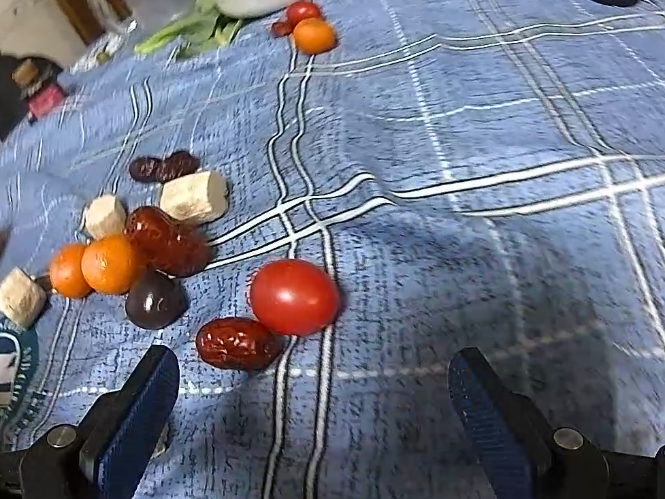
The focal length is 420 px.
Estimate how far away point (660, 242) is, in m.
0.122
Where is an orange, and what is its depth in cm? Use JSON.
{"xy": [314, 35], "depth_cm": 29.4}
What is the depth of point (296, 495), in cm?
12.0
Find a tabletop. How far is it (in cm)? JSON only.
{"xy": [557, 191], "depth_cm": 15.0}
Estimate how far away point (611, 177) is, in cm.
14.2
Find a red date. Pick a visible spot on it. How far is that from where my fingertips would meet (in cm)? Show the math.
Where the fingertips would meet: at (315, 353), depth ≈ 12.9 cm
Red date: at (239, 344), depth ≈ 14.8 cm
Forward = object depth - fingertip depth = 14.8 - 12.9 = 1.9 cm
Right of the fingertips ≈ -2.8 cm
Down from the fingertips ≈ 0.2 cm
Total distance = sqrt(forward^2 + right^2 + down^2) = sqrt(1.9^2 + (-2.8)^2 + 0.2^2) = 3.4 cm
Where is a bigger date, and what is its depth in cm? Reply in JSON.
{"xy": [167, 240], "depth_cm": 18.0}
